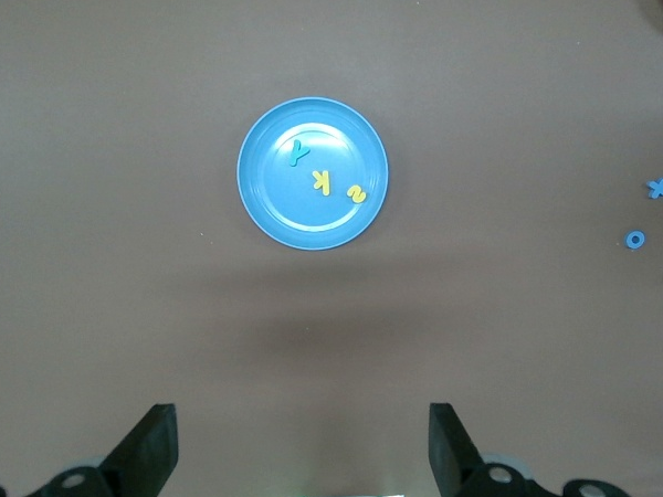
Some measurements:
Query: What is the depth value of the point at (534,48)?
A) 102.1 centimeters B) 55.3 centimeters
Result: B) 55.3 centimeters
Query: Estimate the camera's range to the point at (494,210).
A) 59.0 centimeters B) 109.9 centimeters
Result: A) 59.0 centimeters
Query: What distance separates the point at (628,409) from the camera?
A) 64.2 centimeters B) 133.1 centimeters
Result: A) 64.2 centimeters
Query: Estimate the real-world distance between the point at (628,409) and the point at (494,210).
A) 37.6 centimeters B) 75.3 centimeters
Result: A) 37.6 centimeters
